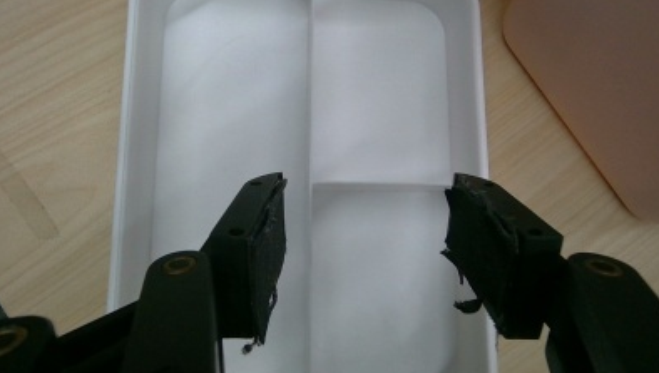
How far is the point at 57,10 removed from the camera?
18.1 cm

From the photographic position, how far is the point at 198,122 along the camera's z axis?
18.0cm

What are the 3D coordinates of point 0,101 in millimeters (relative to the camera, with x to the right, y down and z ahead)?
(-156, -40, 174)

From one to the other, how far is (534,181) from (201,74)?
18.2 cm

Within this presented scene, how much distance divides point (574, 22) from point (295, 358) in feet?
0.646

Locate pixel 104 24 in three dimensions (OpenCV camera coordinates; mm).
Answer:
(-112, -81, 182)

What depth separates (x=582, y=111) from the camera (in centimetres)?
17.5

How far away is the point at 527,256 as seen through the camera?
0.072m

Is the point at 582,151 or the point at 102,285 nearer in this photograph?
the point at 102,285

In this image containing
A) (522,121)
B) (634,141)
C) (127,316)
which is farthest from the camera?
(522,121)

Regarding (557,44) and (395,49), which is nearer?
(557,44)

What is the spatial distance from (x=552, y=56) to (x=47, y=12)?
0.249 meters

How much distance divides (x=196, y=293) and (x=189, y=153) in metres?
0.129

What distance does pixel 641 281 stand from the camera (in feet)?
0.209

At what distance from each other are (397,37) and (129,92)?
0.133m

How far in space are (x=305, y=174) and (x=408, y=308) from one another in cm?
8.4

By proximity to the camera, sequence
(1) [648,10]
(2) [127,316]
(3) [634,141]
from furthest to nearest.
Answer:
(3) [634,141], (1) [648,10], (2) [127,316]

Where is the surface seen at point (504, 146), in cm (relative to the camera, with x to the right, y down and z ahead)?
(9.4, -2.2, 19.2)

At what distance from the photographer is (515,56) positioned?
0.196 m

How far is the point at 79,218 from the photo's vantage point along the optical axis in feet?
0.563

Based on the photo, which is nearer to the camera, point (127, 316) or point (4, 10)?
point (127, 316)

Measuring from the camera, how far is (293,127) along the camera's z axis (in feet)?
0.603

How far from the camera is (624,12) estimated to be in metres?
0.133
